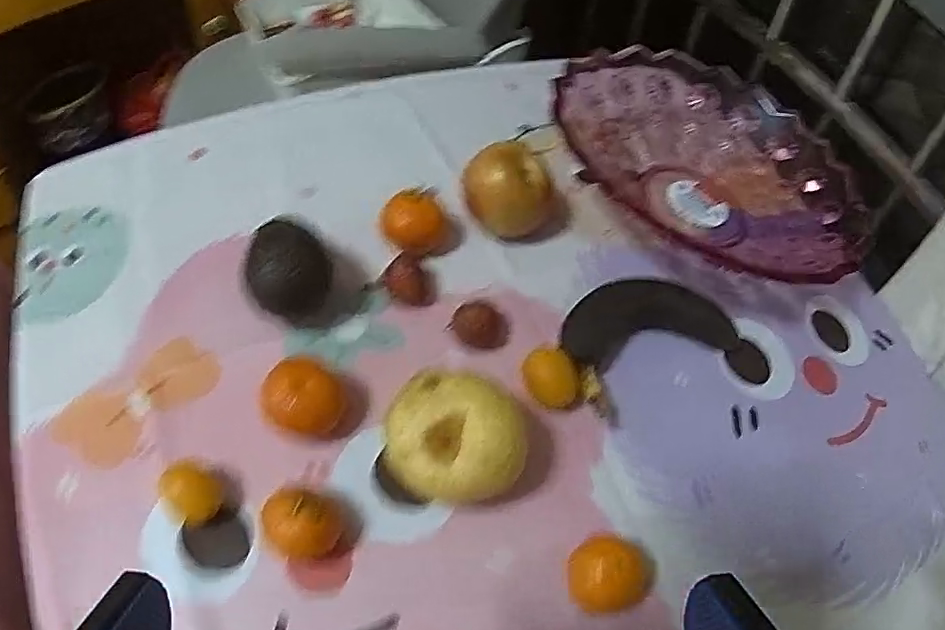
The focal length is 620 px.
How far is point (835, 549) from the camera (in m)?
0.323
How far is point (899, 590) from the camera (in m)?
0.309
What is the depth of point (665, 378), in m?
0.377
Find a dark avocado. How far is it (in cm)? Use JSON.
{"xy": [287, 270], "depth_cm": 33.9}
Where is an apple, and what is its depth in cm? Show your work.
Pixel: (454, 433)
Opposite edges: (384, 428), (526, 445)
Span in pixels = √((526 - 384)² + (445 - 428)²) = 143 px
True span ≈ 7.0 cm
Depth = focal length · true span / span in pixels = 620 · 7.0 / 143 = 30.3 cm
